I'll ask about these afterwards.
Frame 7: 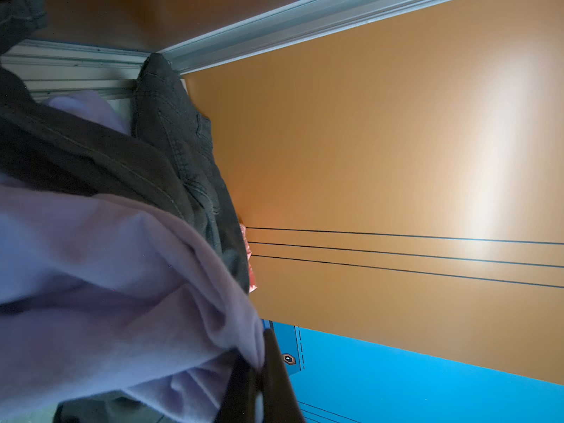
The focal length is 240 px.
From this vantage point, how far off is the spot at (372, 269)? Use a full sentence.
The camera depth at the spot at (372, 269) is 0.504 meters.

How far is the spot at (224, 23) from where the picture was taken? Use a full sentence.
By my estimate, the spot at (224, 23) is 0.345 meters from the camera.

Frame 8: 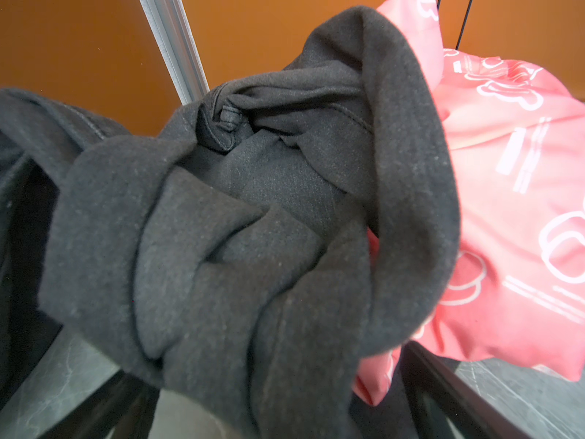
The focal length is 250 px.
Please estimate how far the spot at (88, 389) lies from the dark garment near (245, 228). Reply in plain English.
Straight-line distance, the spot at (88, 389) to the dark garment near (245, 228): 0.182 meters.

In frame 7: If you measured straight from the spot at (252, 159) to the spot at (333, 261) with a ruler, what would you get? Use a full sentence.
Measured in 3D, the distance from the spot at (252, 159) to the spot at (333, 261) is 0.268 meters.

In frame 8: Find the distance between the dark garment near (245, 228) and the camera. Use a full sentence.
The distance from the camera to the dark garment near (245, 228) is 0.091 meters.

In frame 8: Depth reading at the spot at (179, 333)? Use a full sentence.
The camera is separated from the spot at (179, 333) by 0.063 meters.

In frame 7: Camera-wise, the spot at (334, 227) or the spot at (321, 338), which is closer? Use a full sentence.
Between the spot at (334, 227) and the spot at (321, 338), the one that comes first in depth is the spot at (334, 227).

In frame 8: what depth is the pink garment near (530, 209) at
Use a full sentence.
The depth of the pink garment near (530, 209) is 0.124 meters.

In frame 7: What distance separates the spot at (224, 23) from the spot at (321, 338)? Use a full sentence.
The spot at (224, 23) and the spot at (321, 338) are 0.672 meters apart.

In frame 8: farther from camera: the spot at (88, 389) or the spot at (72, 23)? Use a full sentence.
Of the spot at (88, 389) and the spot at (72, 23), the more remote from the camera is the spot at (72, 23).

